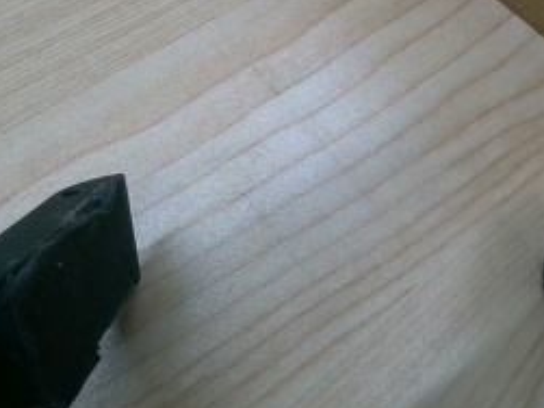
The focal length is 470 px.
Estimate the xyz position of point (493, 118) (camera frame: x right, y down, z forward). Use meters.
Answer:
(0.053, -0.021, 0.110)

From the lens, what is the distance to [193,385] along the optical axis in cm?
9.0

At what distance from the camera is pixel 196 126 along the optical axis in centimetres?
11.3

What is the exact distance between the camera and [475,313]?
91 mm

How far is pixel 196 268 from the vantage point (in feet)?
0.33

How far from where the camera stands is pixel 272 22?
0.412 feet

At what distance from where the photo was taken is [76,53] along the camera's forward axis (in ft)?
0.41

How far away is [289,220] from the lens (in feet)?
0.34

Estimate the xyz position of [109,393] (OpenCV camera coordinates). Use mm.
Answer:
(-30, 36, 90)

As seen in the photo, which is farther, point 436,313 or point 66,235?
point 436,313

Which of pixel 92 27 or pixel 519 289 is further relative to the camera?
pixel 92 27

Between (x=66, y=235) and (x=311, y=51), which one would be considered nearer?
(x=66, y=235)

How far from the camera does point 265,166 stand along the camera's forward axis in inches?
4.26

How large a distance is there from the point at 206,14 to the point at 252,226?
0.06 m

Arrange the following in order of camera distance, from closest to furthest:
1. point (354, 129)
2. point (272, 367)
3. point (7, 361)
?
point (7, 361) < point (272, 367) < point (354, 129)

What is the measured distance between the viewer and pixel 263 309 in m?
0.10

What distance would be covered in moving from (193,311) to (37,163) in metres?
0.05

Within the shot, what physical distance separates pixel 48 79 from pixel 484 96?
108 millimetres

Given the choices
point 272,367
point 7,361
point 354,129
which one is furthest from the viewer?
point 354,129

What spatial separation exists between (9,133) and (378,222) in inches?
3.48

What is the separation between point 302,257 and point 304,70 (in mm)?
49

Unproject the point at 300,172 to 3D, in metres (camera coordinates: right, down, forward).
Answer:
(0.007, -0.007, 0.107)
